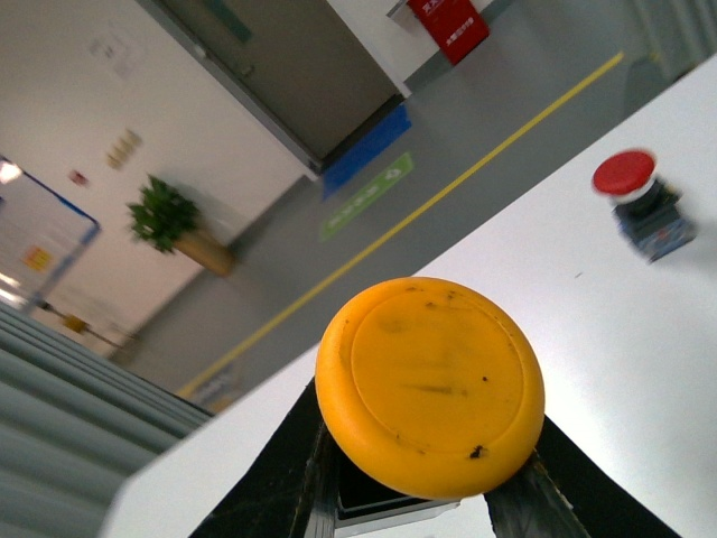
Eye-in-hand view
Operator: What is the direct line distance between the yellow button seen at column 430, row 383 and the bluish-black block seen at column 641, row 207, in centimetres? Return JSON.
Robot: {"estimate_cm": 28.6}
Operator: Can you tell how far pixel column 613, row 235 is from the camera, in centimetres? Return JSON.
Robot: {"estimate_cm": 35.0}
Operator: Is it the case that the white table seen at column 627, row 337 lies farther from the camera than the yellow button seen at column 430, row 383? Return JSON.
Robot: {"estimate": true}
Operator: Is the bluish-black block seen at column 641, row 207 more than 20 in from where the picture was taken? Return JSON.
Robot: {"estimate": false}
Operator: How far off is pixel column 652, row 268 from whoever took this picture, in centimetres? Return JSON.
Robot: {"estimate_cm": 30.9}
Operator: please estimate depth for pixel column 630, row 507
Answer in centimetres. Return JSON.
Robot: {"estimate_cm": 6.0}
